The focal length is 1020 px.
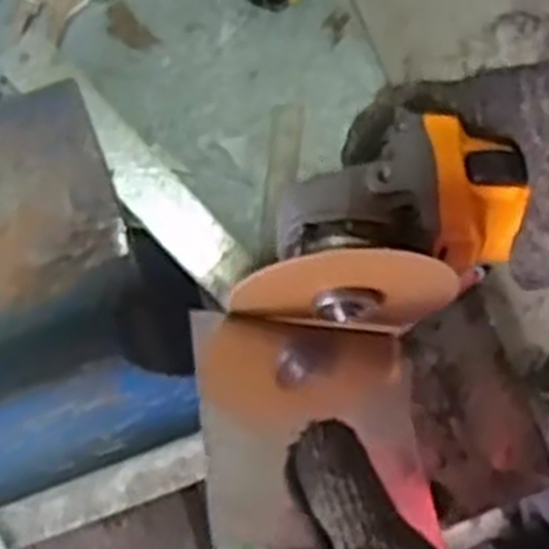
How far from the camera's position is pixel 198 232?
0.795 meters

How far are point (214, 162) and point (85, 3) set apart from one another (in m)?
0.174

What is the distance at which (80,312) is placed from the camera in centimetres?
61.3

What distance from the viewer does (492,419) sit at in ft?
2.564

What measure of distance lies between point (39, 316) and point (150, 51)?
0.309 metres

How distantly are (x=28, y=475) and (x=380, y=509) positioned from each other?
8.58 inches

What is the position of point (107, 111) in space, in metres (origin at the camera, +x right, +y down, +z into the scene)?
(-0.130, -0.127, 0.791)

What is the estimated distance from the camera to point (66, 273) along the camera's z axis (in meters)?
0.622

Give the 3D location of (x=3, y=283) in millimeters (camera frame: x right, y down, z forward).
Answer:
(-166, 5, 628)

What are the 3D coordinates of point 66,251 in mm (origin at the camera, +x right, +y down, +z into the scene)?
(-127, -14, 625)

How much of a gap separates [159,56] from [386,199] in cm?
44.1

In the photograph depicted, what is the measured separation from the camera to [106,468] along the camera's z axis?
0.529m

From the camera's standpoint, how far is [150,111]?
83.4 cm

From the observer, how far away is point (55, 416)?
0.545 meters

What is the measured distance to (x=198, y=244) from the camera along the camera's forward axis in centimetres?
79.5

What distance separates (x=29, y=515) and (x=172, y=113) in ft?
1.323

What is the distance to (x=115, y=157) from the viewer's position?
30.77 inches

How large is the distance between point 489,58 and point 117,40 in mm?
732
